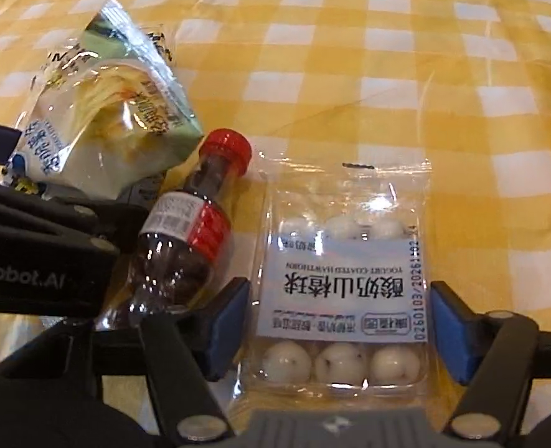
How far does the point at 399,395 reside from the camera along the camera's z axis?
0.389 feet

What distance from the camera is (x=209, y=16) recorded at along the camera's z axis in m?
0.305

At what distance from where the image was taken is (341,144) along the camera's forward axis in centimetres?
21.4

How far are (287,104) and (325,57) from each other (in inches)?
1.94

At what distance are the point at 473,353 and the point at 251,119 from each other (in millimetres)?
170

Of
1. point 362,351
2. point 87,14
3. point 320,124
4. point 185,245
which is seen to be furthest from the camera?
point 87,14

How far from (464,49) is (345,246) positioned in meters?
0.188

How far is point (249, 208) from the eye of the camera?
196 mm

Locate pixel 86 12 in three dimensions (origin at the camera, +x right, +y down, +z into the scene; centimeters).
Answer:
(-16.2, -16.8, 33.6)

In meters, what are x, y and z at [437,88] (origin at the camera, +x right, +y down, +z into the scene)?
(0.087, -0.073, 0.235)

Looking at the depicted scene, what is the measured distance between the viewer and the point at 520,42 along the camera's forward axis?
260mm

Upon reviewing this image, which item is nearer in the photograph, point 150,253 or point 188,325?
point 188,325

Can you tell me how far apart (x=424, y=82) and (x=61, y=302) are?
210mm

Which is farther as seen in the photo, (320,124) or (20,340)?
(320,124)

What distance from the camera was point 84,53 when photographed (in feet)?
0.621

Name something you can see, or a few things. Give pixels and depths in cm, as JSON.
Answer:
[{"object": "small red-capped bottle", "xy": [192, 229], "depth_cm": 16.0}, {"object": "potato stick bag", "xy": [111, 129], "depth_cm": 16.6}]

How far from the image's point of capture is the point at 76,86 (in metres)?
0.181

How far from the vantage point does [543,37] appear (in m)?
0.263
